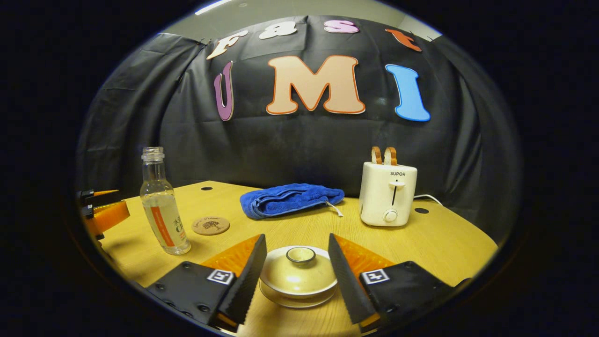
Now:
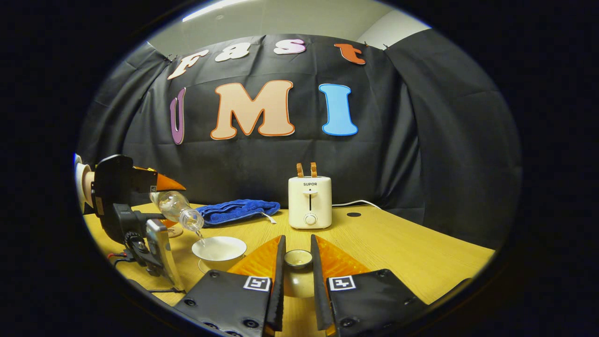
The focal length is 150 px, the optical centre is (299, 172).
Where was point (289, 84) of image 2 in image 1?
[353, 60]
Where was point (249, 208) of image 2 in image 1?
[312, 196]
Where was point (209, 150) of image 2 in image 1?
[264, 127]
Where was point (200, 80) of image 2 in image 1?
[246, 56]
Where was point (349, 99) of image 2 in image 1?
[418, 83]
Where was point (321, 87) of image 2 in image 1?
[387, 67]
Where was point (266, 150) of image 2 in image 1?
[331, 129]
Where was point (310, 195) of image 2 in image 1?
[395, 187]
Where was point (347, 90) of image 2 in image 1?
[414, 73]
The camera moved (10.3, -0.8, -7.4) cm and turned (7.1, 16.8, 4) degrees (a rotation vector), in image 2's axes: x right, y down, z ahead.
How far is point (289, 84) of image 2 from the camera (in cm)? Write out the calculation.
Match in image 1: (353, 60)
Lens distortion: too large to triangulate
Estimated depth ≈ 65.4 cm
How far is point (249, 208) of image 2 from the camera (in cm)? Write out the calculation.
Match in image 1: (312, 196)
Lens distortion: too large to triangulate
Estimated depth ≈ 54.9 cm
